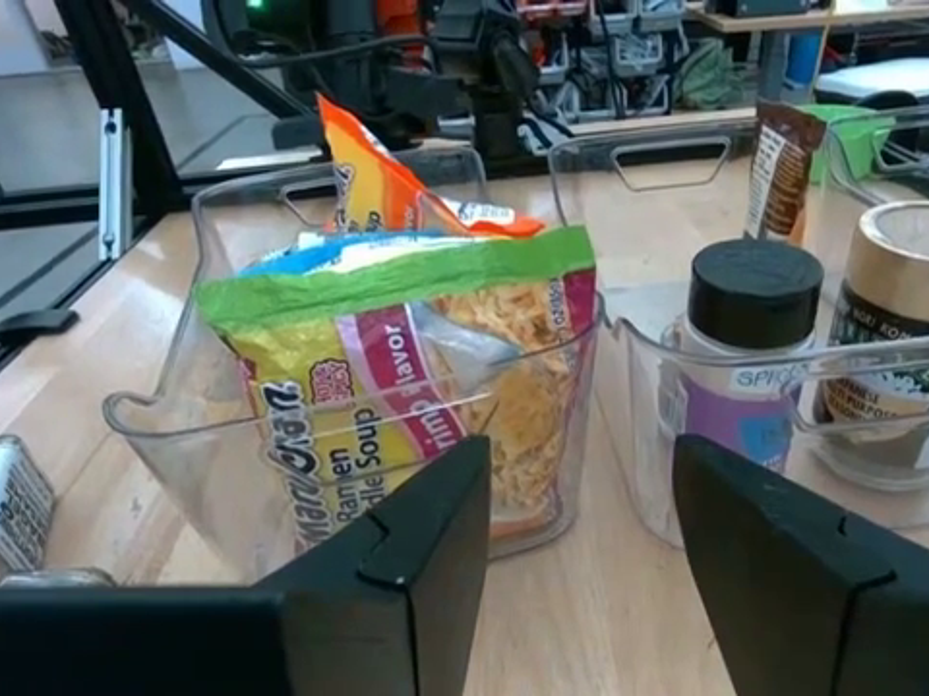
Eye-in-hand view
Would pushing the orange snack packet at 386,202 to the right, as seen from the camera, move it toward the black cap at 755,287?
Yes.

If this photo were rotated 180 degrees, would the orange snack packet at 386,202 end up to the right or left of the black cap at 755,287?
Right.

